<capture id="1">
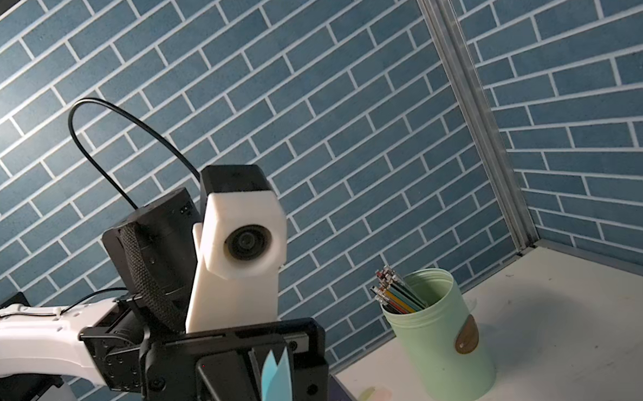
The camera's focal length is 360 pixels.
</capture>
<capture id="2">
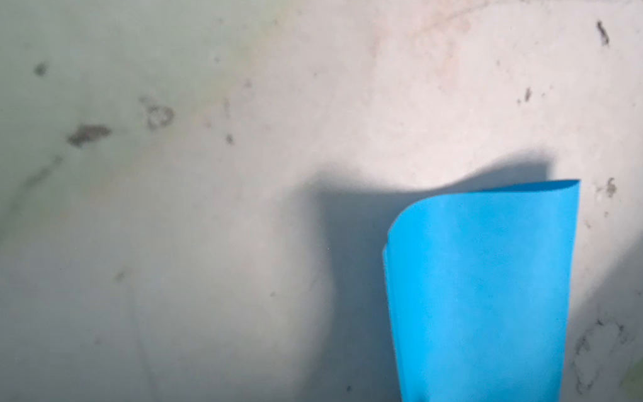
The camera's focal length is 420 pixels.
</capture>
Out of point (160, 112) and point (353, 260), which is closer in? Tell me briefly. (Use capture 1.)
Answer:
Point (160, 112) is closer to the camera.
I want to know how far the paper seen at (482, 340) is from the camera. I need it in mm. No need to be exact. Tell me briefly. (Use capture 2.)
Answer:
Somewhere near 92mm.
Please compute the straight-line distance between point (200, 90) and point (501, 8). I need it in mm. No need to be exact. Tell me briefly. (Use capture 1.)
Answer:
Approximately 483mm.
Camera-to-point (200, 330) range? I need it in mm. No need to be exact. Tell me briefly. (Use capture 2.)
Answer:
I'd say 77mm.
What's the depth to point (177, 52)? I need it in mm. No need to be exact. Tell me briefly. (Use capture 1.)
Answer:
It's 629mm away.
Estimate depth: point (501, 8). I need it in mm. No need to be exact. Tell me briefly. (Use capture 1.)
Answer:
The depth is 645mm.
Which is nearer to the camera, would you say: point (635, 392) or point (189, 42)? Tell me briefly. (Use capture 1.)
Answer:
The closer one is point (635, 392).
